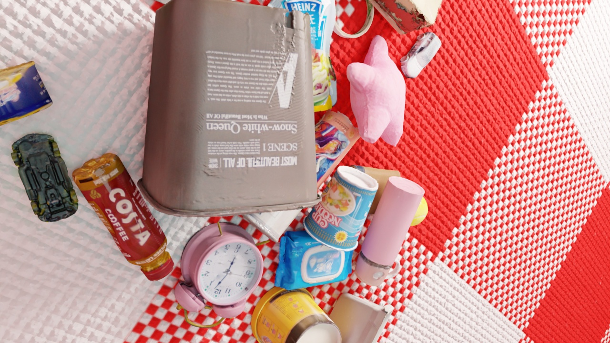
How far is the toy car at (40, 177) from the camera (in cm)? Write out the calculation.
Edges: (27, 134), (61, 219)
Physical size parallel to the image plane: about 10.8 cm
Size in the image = sqrt((61 - 27)^2 + (219 - 134)^2) = 92 px
Focal length: about 440 px
Depth = focal length * physical size / size in the image = 440 * 10.8 / 92 = 51.7 cm
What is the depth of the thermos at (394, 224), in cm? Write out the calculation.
Edges: (407, 178), (371, 286)
Physical size parallel to the image plane: about 20.1 cm
Size in the image = sqrt((407 - 371)^2 + (286 - 178)^2) = 114 px
Depth = focal length * physical size / size in the image = 440 * 20.1 / 114 = 77.6 cm
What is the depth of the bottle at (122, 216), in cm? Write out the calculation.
Edges: (88, 160), (165, 276)
Physical size parallel to the image plane: about 17.9 cm
Size in the image = sqrt((165 - 88)^2 + (276 - 160)^2) = 139 px
Depth = focal length * physical size / size in the image = 440 * 17.9 / 139 = 56.7 cm
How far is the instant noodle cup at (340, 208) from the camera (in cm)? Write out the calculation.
Edges: (359, 170), (325, 245)
Physical size parallel to the image plane: about 13.1 cm
Size in the image = sqrt((359 - 325)^2 + (245 - 170)^2) = 82 px
Depth = focal length * physical size / size in the image = 440 * 13.1 / 82 = 70.3 cm
